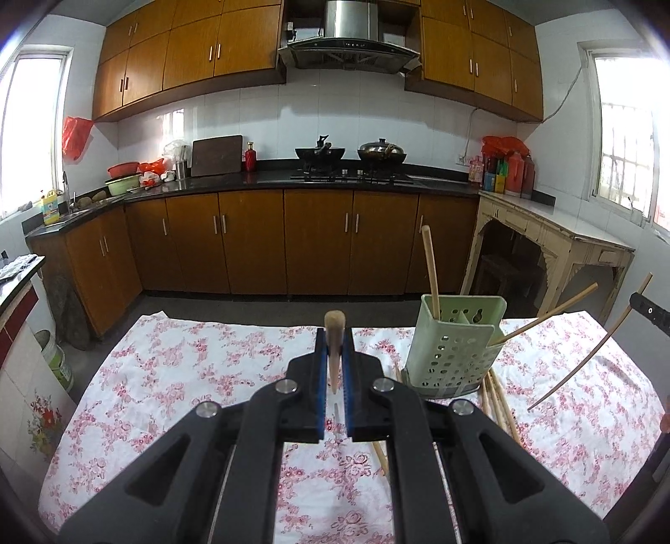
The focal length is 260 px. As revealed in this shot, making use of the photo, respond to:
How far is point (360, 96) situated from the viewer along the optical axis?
157.7cm

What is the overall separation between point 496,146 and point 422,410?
7.335 ft

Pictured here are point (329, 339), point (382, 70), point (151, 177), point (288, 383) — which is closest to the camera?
point (288, 383)

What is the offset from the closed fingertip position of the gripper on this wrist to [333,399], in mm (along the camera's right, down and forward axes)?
(0, 144, 204)

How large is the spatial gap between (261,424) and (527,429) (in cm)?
41.1

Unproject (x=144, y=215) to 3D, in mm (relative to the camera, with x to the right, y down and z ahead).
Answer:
(-1242, -375, 1314)

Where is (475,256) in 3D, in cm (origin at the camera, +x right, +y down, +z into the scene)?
(89.4, -10.6, 146.1)

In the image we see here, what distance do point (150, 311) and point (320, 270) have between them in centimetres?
122.0

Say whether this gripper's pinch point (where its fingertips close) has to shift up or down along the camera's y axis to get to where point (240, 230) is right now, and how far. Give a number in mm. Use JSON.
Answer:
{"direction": "up", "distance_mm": 283}

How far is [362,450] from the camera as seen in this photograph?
0.855 feet

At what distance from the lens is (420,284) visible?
1666 millimetres

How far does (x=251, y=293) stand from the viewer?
1.625 metres

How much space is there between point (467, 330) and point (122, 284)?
1.898 meters

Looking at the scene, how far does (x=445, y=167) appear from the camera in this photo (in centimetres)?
182.5

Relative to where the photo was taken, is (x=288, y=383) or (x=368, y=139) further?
(x=368, y=139)

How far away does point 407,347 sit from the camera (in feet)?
1.424

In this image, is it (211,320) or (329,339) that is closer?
(329,339)

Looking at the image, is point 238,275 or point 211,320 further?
point 238,275

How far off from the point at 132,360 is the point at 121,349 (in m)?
0.052

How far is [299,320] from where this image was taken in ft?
4.931

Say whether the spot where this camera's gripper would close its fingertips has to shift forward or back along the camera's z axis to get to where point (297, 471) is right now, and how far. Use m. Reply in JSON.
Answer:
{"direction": "forward", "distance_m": 0.100}

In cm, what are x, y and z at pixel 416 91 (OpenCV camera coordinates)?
(62.3, -138.1, 151.9)

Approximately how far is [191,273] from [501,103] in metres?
2.536

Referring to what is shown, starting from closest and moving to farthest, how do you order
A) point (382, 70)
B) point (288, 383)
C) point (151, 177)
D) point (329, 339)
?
point (288, 383), point (329, 339), point (382, 70), point (151, 177)

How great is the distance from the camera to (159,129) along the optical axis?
60.93 inches

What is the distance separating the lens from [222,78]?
1.205m

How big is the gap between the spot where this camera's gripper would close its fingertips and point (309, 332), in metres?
0.343
